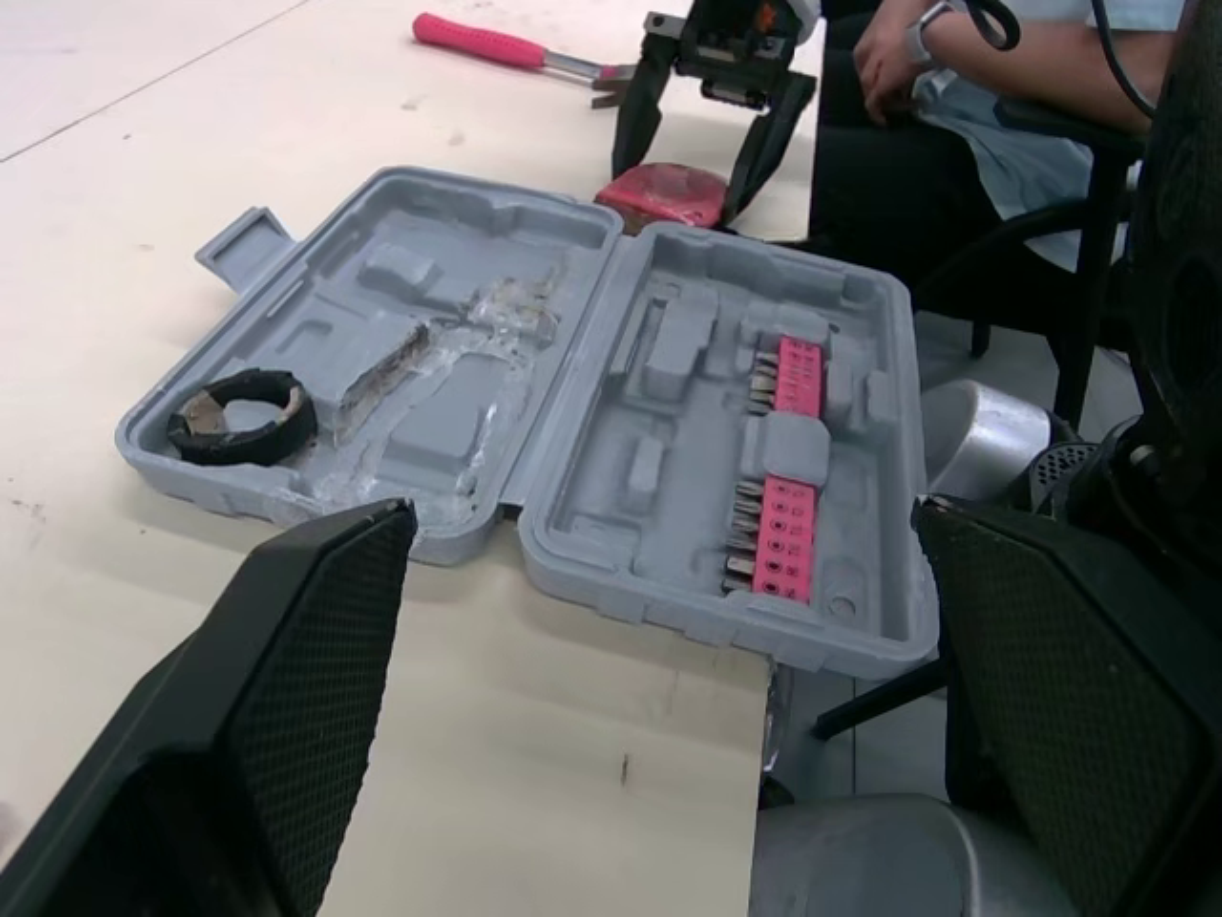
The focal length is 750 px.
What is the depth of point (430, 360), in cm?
27.8
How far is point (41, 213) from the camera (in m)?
0.336
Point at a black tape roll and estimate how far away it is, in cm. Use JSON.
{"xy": [197, 430], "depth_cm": 24.0}
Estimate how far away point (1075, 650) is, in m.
0.069
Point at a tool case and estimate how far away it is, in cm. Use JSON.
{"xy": [499, 354], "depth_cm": 28.4}
